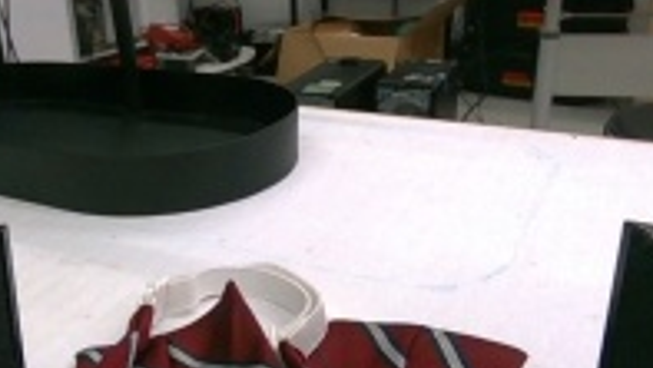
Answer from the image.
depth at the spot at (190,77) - 0.46 m
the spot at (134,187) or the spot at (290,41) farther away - The spot at (290,41)
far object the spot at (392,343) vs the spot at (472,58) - The spot at (472,58)
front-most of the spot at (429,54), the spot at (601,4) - The spot at (601,4)
